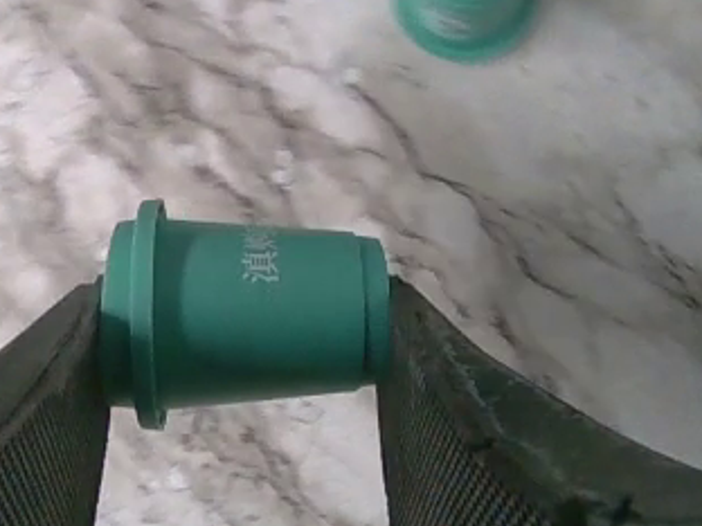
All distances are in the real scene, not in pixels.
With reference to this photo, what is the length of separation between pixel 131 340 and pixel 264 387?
23mm

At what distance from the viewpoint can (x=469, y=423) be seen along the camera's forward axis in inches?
3.52

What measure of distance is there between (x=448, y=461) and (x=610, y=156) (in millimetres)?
169

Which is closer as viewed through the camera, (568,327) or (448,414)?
(448,414)

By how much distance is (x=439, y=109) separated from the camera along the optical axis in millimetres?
242

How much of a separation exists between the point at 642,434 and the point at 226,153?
0.13 meters

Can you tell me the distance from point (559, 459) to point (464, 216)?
0.16m

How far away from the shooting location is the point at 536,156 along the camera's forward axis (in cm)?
24.1

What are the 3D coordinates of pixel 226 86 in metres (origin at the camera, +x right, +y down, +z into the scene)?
(-0.035, -0.050, 0.244)

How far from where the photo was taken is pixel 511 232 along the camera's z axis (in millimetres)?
241

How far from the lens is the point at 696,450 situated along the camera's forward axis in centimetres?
23.8

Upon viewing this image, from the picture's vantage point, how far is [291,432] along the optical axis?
24.1cm

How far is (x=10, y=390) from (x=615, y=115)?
7.42 inches

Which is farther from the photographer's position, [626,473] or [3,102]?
[3,102]

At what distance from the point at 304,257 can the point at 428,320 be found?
22 mm

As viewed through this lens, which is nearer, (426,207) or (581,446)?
(581,446)

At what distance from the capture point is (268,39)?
0.799ft

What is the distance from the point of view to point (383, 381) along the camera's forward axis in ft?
0.44

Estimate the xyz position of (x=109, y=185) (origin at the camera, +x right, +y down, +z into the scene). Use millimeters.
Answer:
(-68, -22, 244)

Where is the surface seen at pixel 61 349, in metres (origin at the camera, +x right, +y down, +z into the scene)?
(-0.036, 0.011, 0.109)

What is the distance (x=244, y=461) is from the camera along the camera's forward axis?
24.1 cm
